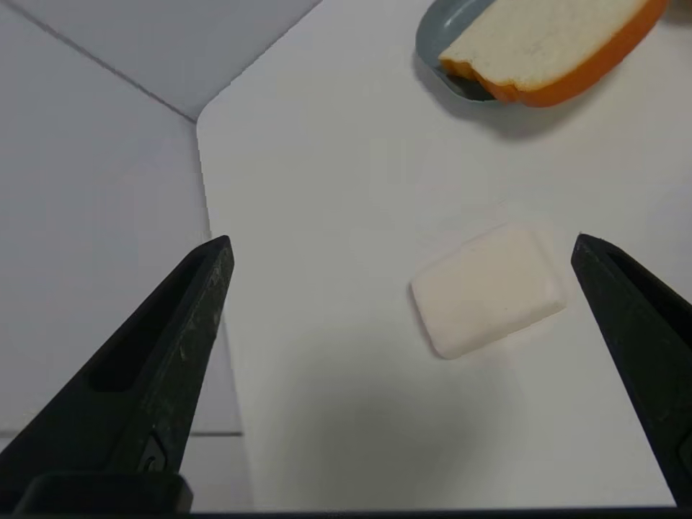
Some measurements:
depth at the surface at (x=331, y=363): 14.2 inches
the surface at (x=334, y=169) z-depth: 16.7 inches
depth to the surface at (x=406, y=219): 14.2 inches
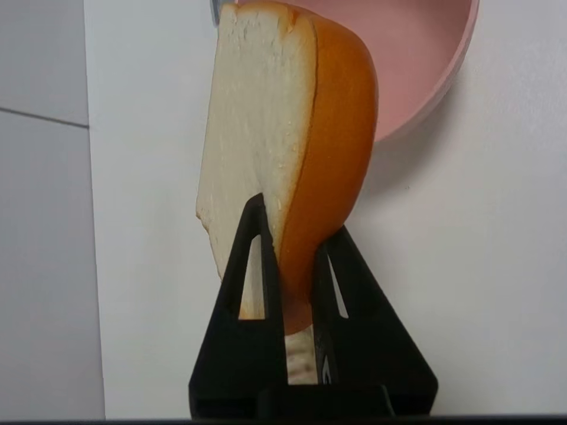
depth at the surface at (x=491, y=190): 9.2 inches
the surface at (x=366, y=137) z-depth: 3.6 inches
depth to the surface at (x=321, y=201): 3.7 inches
